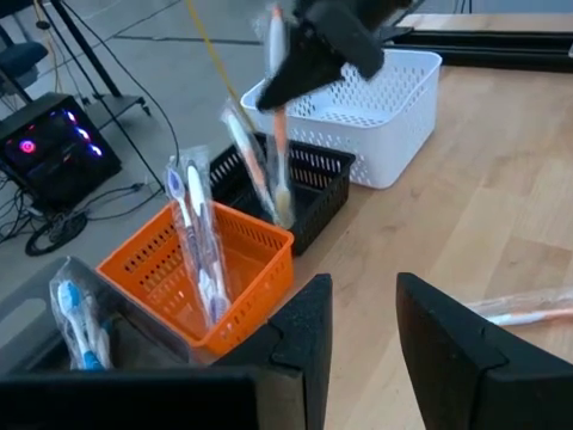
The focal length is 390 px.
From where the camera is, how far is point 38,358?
346mm

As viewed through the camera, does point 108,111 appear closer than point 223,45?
Yes

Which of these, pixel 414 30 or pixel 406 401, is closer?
pixel 406 401

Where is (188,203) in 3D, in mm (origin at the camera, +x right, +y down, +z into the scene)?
(-90, -10, 370)

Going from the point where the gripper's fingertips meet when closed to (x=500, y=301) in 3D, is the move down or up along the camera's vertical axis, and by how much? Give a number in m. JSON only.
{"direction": "down", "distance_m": 0.045}

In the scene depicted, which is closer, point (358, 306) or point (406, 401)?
point (406, 401)

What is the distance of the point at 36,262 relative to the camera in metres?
2.027

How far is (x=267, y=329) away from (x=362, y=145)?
0.999 ft

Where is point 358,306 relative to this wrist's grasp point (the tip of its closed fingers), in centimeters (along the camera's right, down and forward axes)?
(3.8, 5.4, 20.3)

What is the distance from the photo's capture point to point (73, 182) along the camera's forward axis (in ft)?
7.646

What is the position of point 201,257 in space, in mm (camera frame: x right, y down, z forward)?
(-71, 36, 336)

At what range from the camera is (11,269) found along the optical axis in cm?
205.4

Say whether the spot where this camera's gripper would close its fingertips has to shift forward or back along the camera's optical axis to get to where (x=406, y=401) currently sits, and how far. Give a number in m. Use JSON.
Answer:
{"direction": "forward", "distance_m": 0.140}

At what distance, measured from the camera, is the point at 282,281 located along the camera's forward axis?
1.055 ft

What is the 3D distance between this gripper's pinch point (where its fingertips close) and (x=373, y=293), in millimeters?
218

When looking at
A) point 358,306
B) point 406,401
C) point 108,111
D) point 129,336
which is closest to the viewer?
point 406,401

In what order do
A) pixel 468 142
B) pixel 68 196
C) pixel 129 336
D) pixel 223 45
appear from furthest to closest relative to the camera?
pixel 223 45
pixel 68 196
pixel 468 142
pixel 129 336

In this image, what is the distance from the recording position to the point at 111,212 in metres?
2.146

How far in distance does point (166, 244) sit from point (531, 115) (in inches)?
16.48

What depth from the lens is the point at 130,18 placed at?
15.934ft

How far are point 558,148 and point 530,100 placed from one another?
0.096m

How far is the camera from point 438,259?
317 mm

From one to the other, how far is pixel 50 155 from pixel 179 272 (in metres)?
2.198

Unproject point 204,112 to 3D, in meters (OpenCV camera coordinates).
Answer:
(-0.541, -0.687, 2.674)

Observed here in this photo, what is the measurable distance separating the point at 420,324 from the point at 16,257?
247.6 centimetres

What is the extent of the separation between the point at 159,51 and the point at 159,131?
5.481 ft

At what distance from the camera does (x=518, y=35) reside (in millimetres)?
505
